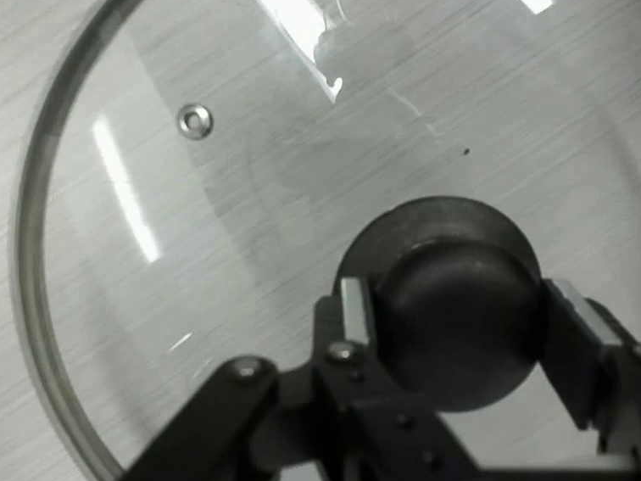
The depth of the surface at (241, 25) exceeds that of the surface at (632, 427) by 16.9 cm.
The depth of the surface at (470, 101) exceeds that of the surface at (632, 382) by 16.7 cm.
The depth of the surface at (233, 173) exceeds that of the surface at (579, 316) by 14.0 cm.
The range from the camera to the surface at (141, 365) is 29.7 cm.
